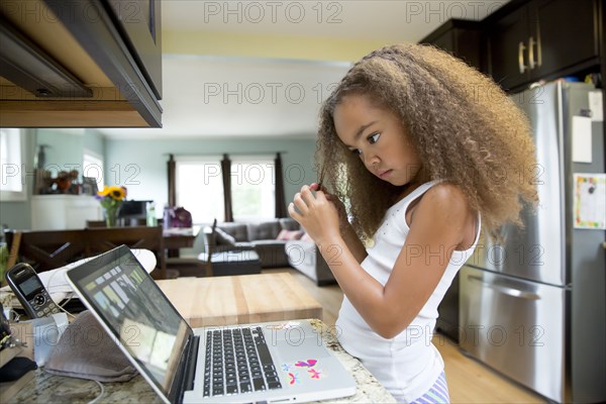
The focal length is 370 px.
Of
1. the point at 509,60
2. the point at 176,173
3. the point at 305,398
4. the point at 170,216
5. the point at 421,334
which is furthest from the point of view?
the point at 176,173

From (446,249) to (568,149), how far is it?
5.36 ft

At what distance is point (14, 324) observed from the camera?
582 mm

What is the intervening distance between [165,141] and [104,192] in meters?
4.64

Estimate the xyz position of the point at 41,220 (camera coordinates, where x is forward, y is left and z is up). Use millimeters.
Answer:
(3598, 2535, -181)

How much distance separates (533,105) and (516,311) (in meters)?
1.10

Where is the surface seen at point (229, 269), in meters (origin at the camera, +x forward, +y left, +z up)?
(3.83, 0.76, -0.69)

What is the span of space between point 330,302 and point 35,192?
3.17 meters

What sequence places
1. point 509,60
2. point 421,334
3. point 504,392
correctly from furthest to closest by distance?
point 509,60, point 504,392, point 421,334

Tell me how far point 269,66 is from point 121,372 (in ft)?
10.2

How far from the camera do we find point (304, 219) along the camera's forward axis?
0.70 m

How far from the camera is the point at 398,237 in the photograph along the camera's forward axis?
663 mm

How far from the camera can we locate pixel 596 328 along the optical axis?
181 cm

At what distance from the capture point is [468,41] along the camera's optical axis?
8.25 feet

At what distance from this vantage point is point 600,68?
1.85m

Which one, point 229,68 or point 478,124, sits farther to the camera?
point 229,68

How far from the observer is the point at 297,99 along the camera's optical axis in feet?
14.8

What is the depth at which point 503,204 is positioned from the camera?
658mm

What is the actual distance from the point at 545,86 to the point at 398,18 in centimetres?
108

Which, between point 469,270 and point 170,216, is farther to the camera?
point 170,216

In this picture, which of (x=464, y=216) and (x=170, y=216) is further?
(x=170, y=216)

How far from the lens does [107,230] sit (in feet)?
7.21

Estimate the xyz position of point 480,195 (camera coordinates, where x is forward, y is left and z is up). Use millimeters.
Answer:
(637, -305, 11)
